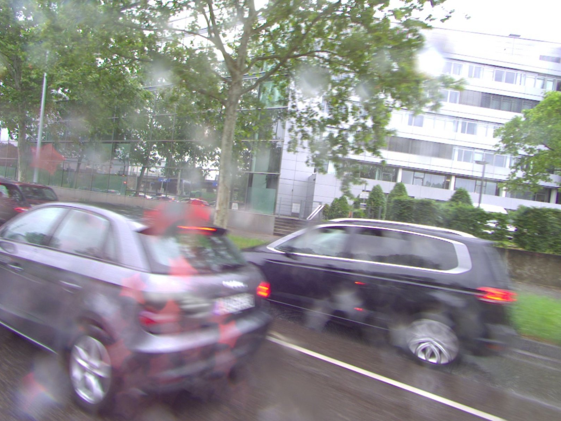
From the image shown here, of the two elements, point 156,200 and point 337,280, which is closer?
point 337,280

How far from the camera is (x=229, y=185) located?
11.6 meters

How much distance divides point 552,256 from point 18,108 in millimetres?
27103

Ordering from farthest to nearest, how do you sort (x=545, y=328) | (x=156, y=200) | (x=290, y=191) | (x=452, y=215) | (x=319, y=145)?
(x=290, y=191) > (x=156, y=200) > (x=452, y=215) > (x=319, y=145) > (x=545, y=328)

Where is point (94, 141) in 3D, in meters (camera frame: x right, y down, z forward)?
(-10.48, -3.75, 19.75)

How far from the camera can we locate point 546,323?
20.4 feet

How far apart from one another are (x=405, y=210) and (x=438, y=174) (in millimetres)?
34976

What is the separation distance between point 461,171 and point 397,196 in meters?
33.8

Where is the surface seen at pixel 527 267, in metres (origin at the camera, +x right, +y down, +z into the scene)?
(10.32, 2.29, 14.27)

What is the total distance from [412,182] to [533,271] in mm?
35139

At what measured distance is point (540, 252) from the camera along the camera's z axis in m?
14.5

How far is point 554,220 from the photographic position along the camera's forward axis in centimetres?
1431

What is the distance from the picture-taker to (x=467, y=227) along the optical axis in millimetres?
16217

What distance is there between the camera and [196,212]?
24.5m

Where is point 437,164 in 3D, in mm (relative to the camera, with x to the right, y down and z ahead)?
(20976, -6000, 46381)

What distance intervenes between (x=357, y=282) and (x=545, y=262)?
1364 cm

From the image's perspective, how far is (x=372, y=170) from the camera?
4930cm

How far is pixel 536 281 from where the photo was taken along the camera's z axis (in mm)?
14084

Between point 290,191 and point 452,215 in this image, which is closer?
point 452,215

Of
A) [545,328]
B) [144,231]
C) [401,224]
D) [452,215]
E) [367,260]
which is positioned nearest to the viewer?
[144,231]

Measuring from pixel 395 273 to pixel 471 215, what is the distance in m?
13.5

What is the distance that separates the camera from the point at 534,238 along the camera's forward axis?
47.7 ft
